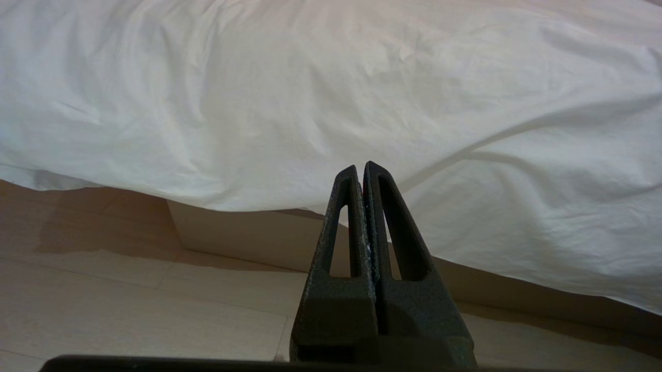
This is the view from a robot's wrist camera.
Where along the depth axis is the point at <64, 108>, counting from the camera? Tell me briefly.
Answer:
From where the picture was taken, the point at <64, 108> is about 18.4 inches away.
please estimate depth for the point at <629, 121>
Tell me briefly.
Answer:
From the viewpoint of this photo, the point at <629, 121> is 17.4 inches away.
What's the distance from my viewpoint to the point at <532, 76>? Tell me briefly.
Answer:
In camera coordinates, the point at <532, 76> has a depth of 18.0 inches.
Where along the depth axis is the point at <511, 135>, counting from the camera? Tell me briefly.
Answer:
The point at <511, 135> is at a depth of 17.7 inches.
